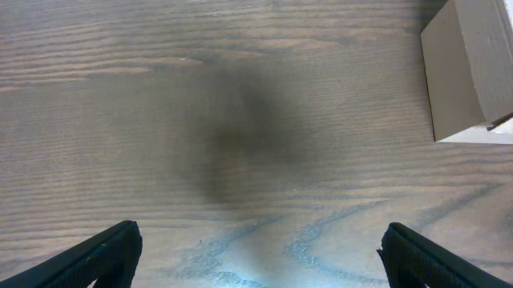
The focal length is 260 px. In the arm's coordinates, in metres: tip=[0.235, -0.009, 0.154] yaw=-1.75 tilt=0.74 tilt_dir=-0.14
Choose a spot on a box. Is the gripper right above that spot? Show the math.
Box: at (467, 34)
Where the gripper would land: (261, 226)
Offset right in the image ≈ 0.181 m
Offset up in the image ≈ 0.164 m
Image right, in the arm's axes = (cos(yaw), sin(yaw)) = (cos(-1.75), sin(-1.75)) = (-0.178, -0.984)
Image up, in the arm's axes = (-sin(yaw), cos(yaw)) = (0.984, -0.178)
Move = offset right * image right + offset up * image up = 0.181 * (-0.178, -0.984) + 0.164 * (0.984, -0.178) = (0.129, -0.207) m
New position = tip + move = (0.235, -0.009) + (0.129, -0.207) = (0.364, -0.216) m
Length of the move = sqrt(0.129^2 + (-0.207)^2) = 0.244 m
Lined up (within 0.02 m)? 0.244 >= 0.02, so no
